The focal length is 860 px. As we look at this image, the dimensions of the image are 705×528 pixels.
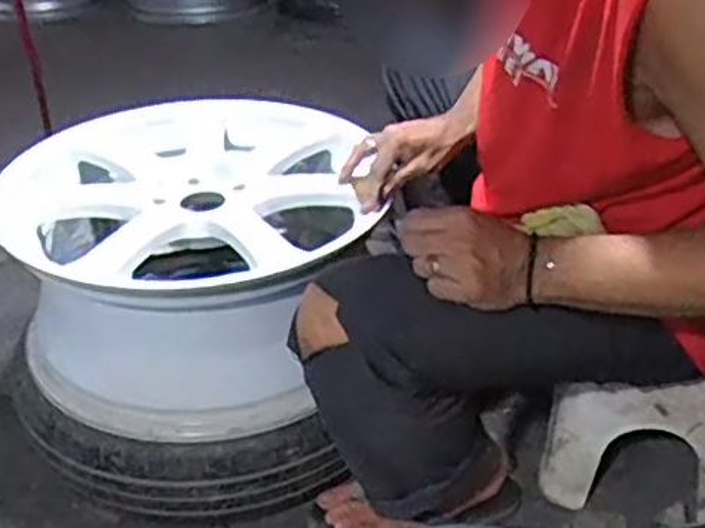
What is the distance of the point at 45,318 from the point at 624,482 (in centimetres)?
73.6

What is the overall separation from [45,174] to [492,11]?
58.3 centimetres

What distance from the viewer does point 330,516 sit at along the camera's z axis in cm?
102.1

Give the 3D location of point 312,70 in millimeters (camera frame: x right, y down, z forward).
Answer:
(-119, -576, 2555)

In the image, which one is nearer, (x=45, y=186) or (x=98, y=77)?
(x=45, y=186)

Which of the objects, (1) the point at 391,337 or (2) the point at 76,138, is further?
(2) the point at 76,138

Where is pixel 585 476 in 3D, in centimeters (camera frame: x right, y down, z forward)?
(28.1, 25.7, 102.4)

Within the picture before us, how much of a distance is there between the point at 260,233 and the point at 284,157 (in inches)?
9.47

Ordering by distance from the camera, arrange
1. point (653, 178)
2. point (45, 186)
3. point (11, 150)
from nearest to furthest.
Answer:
point (653, 178), point (45, 186), point (11, 150)

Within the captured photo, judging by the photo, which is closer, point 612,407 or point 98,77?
point 612,407

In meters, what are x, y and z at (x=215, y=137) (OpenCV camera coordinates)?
(-0.182, -0.169, 1.151)

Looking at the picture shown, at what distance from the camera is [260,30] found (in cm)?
253.5

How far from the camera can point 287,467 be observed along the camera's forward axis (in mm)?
1000

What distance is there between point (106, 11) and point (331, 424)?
2206 millimetres

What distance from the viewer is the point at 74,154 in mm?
1121

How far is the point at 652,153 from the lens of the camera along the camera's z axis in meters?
0.688

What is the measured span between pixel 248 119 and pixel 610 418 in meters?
0.601

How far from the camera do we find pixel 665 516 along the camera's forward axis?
1.028 m

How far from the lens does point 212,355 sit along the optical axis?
96.0cm

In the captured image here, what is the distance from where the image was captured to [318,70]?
254.1 cm

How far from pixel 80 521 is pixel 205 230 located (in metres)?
0.393

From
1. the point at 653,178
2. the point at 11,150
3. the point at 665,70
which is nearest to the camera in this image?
the point at 665,70

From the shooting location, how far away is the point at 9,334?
131.3 centimetres
